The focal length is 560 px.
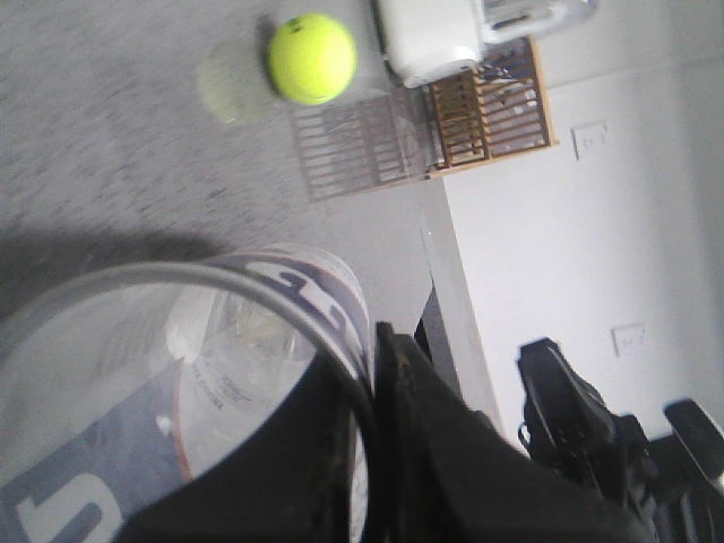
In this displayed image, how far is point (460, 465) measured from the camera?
0.222ft

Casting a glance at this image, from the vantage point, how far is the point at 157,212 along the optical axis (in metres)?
0.245

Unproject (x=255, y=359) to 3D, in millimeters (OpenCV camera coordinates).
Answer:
(-41, 42, 213)

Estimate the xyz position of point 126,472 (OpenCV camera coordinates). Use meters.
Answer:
(-0.069, 0.065, 0.165)

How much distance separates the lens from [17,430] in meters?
0.151

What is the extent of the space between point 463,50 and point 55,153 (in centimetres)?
86.6

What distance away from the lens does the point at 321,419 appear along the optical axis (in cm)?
8.3

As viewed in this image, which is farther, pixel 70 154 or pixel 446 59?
pixel 446 59

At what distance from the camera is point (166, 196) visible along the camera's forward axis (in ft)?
0.831

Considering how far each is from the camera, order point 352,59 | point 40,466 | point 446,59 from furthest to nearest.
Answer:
point 446,59 > point 352,59 > point 40,466

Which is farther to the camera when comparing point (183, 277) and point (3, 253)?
point (3, 253)

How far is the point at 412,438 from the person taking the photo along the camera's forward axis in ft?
0.256

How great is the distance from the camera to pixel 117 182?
221 millimetres

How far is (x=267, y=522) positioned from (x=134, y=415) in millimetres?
139

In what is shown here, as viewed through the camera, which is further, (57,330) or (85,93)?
(85,93)

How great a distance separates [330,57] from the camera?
0.398 metres

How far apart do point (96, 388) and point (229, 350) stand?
0.049 meters

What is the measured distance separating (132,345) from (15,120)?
8.0 cm

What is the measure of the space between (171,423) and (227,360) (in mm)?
31

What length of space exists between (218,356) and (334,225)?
12.23 inches

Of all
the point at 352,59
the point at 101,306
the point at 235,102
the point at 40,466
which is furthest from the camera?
the point at 352,59

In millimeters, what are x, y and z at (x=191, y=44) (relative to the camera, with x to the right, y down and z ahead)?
(-89, -106, 292)

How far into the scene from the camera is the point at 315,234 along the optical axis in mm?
453
